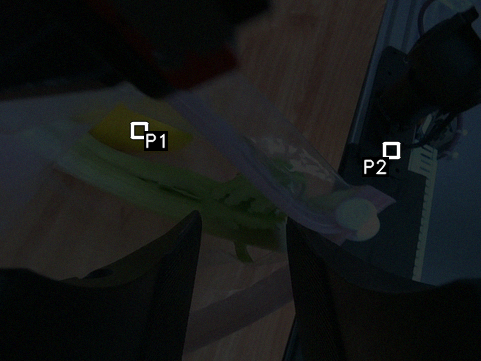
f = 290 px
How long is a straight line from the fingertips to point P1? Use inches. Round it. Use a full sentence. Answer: The straight-line distance between the gripper tips and point P1 is 6 in.
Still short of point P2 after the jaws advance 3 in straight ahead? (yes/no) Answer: yes
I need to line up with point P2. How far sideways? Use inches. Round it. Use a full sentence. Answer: Relative to the jaws, the side-to-side position of point P2 is 7 in right.
